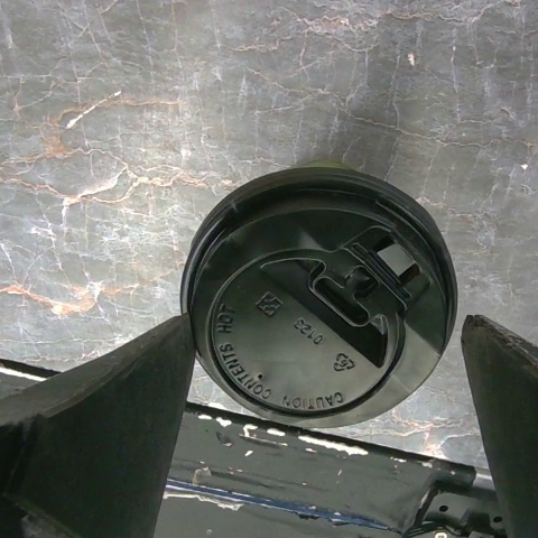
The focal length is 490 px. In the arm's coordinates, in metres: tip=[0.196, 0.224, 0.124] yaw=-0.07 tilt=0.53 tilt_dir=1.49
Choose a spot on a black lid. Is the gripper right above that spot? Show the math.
Black lid: pixel (319, 291)
Where the gripper would land: (327, 325)
Gap right in the picture ≈ -0.003 m
Gap up in the picture ≈ 0.011 m
Picture right, in the arm's axes = (cos(yaw), sin(yaw)) = (cos(-0.07), sin(-0.07)) = (0.998, -0.070)
Picture up, in the arm's axes = (-sin(yaw), cos(yaw)) = (0.070, 0.998)
Move = gap right · picture right + gap up · picture up = -0.003 · (0.998, -0.070) + 0.011 · (0.070, 0.998) = (-0.002, 0.011) m
Target = tip + move = (0.196, 0.224) + (-0.002, 0.011) = (0.194, 0.235) m
Distance to move = √((-0.002)² + 0.011²) = 0.011 m
Lined up (within 0.02 m)? 0.011 < 0.02, so yes
